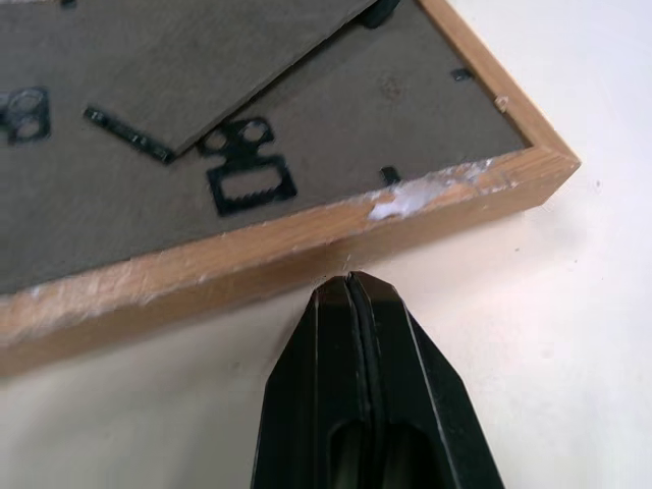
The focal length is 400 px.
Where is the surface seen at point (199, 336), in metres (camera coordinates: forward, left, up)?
(0.103, 0.031, -0.024)

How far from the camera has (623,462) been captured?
9.6 cm

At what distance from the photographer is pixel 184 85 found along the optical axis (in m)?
0.115

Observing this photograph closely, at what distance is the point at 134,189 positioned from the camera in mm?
97

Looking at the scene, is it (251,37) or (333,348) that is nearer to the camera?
(333,348)

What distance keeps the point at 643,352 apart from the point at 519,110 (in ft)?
0.267

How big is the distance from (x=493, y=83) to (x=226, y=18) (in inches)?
3.58

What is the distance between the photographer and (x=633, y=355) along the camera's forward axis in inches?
4.38

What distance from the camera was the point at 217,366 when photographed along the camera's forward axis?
100 millimetres

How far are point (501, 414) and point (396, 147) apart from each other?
0.244ft

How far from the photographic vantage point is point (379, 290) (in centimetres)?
8.1

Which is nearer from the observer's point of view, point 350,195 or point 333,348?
point 333,348

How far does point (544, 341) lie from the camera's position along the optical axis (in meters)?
0.110

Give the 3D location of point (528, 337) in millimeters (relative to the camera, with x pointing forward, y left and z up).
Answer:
(110, -57, -26)

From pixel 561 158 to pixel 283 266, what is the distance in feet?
0.290

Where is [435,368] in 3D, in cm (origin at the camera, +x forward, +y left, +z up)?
(6.6, -1.9, -2.0)

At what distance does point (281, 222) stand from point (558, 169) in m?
0.081

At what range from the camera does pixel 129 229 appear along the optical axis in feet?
0.296

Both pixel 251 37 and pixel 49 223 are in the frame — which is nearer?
pixel 49 223

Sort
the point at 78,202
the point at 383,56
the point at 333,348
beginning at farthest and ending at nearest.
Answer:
the point at 383,56, the point at 78,202, the point at 333,348

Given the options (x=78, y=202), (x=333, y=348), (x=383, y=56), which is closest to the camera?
(x=333, y=348)

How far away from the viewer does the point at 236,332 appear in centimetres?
10.4
